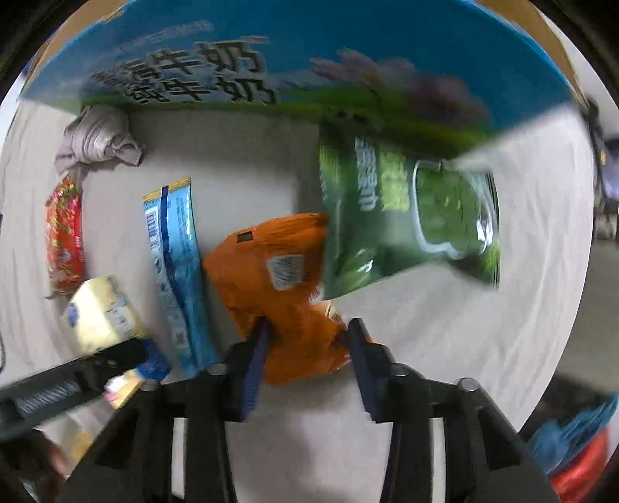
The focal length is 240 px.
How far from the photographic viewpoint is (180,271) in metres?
0.14

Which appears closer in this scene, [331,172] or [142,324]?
[331,172]

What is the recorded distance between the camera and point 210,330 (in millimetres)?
143

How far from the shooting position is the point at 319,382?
0.14 m

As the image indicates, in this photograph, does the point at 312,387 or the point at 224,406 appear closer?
the point at 224,406

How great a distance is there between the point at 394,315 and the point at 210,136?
168 mm

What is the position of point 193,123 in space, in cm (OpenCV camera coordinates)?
(-7.9, -10.1, 13.5)

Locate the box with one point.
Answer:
(310, 58)

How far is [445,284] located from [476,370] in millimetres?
83

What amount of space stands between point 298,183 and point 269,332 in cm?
8.6

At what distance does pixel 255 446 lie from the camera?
147 millimetres

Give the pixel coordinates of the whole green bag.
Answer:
(406, 217)

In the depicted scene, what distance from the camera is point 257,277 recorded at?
0.371 ft

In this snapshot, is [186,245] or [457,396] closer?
[457,396]

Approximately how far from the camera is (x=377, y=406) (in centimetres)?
6.7

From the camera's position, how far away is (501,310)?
0.447 ft

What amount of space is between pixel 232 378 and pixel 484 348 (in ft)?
0.58

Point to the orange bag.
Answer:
(278, 278)

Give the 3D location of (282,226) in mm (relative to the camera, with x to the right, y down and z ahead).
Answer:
(-10, -18, 108)

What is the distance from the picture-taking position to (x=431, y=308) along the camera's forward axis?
13.9 cm
